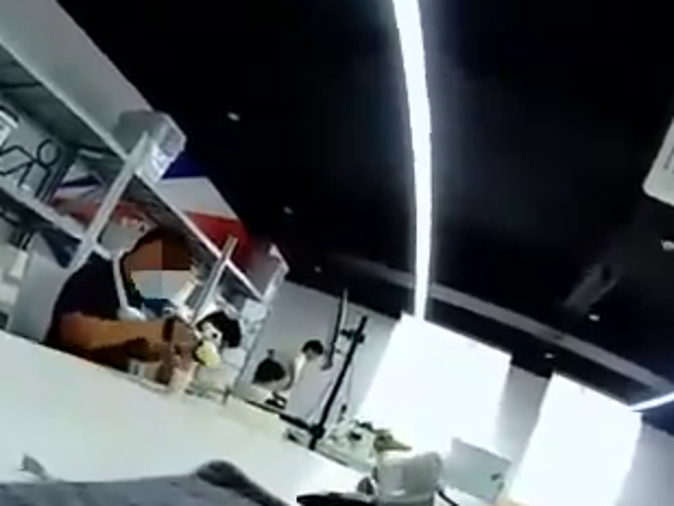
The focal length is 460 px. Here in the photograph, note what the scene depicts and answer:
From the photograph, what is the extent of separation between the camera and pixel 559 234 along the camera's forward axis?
3.914 metres

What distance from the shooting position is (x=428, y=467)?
1.474ft

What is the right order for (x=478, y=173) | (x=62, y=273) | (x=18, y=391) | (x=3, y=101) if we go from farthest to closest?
(x=478, y=173), (x=3, y=101), (x=62, y=273), (x=18, y=391)

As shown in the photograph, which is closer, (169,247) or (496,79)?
(169,247)

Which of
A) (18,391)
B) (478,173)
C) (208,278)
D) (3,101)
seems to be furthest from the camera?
(208,278)

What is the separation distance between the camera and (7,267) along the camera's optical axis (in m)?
1.972

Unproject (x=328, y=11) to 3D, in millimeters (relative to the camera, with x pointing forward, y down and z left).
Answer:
(2400, -1374, -43)

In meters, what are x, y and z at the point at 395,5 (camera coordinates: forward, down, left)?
(1.862, -1.101, -0.340)

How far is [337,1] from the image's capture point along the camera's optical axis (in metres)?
2.306

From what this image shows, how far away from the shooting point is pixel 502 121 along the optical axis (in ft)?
9.558

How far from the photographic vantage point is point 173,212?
332.8 cm

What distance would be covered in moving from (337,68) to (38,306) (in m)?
2.293

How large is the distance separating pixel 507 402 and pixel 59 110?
23.828ft

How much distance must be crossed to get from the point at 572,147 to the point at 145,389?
3.020 meters

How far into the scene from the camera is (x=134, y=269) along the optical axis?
1576mm

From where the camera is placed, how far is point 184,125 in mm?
3853

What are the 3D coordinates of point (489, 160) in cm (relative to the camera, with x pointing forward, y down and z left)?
(336.5, -71.3, -120.4)

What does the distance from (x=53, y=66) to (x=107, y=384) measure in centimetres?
255.6

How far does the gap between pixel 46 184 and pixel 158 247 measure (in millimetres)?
1702

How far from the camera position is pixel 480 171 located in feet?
11.567

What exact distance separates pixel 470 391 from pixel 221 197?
492.4 cm

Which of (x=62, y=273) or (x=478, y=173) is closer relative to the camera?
(x=62, y=273)

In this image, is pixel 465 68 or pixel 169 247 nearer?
pixel 169 247
